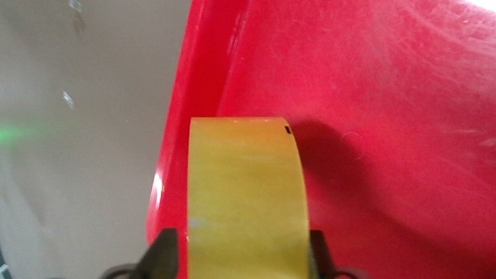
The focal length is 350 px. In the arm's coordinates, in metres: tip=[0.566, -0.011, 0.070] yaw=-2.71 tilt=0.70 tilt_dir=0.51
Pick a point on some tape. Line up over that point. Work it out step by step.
Tape: pixel (245, 218)
Spot straight below the gripper: (320, 201)
Gap right in the picture ≈ 0.016 m, after correcting for the viewing angle (in raw pixels, the point is left of the landing spot)
Gap up in the picture ≈ 0.026 m, after correcting for the viewing angle (in raw pixels, the point is below the landing spot)
Picture right, in the arm's axes = (cos(yaw), sin(yaw)) = (cos(-2.71), sin(-2.71)) = (-0.908, -0.418)
Picture up, in the arm's axes = (-sin(yaw), cos(yaw)) = (0.418, -0.908)
Move = gap right · picture right + gap up · picture up = 0.016 · (-0.908, -0.418) + 0.026 · (0.418, -0.908) = (-0.004, -0.030) m
Goal = tip + move = (0.566, -0.011) + (-0.004, -0.030) = (0.562, -0.041) m
Distance to move = √((-0.004)² + (-0.030)²) = 0.030 m
Lined up before the move (within 0.02 m)? 0.030 ≥ 0.02, so no
